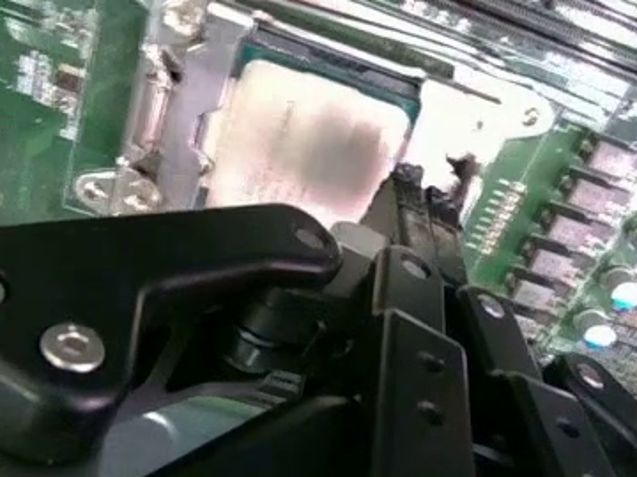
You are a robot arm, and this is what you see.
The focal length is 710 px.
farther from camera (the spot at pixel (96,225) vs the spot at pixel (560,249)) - The spot at pixel (560,249).
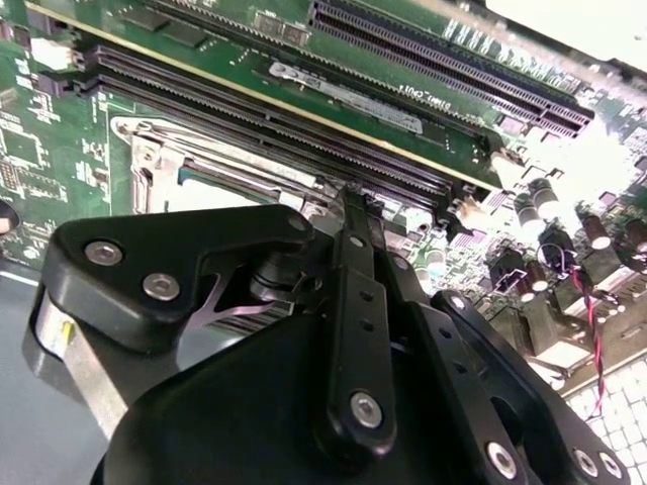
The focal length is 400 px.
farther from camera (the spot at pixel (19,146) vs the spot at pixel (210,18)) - The spot at pixel (19,146).
